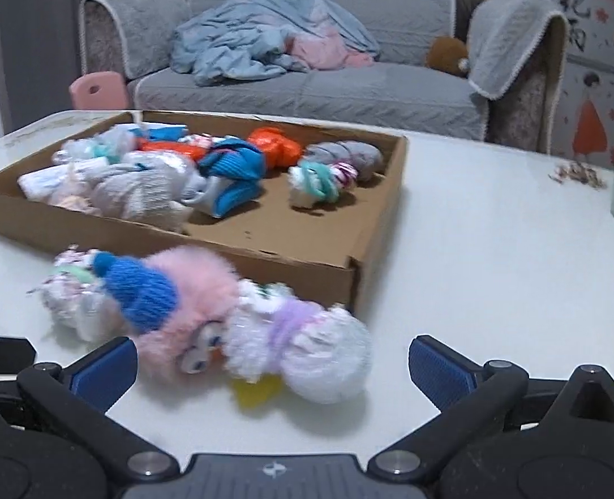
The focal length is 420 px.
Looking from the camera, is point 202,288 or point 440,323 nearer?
point 202,288

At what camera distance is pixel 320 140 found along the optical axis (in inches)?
15.10

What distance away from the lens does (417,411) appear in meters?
0.17

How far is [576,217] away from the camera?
1.090ft

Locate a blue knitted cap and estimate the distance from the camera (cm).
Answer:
(142, 293), 15.1 cm

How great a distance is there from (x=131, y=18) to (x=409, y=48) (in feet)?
3.36

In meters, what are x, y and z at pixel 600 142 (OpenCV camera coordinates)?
(1.024, -0.362, 1.165)

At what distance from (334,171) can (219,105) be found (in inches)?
39.48

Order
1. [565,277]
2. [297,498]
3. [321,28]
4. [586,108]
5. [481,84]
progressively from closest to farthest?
[297,498]
[565,277]
[481,84]
[586,108]
[321,28]

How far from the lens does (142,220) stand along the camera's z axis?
0.25 m

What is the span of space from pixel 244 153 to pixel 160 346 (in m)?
0.19

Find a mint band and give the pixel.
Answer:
(76, 272)

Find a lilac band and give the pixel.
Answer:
(284, 325)

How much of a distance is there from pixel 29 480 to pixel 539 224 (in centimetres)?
36.3

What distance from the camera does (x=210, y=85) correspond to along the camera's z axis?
1210mm

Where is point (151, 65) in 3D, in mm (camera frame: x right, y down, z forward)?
(-555, -672, 1354)

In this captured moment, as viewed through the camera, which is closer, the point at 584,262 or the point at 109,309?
the point at 109,309

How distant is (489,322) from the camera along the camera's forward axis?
0.702ft

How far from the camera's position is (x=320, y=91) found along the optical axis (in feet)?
3.78

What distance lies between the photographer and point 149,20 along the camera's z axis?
4.181 feet
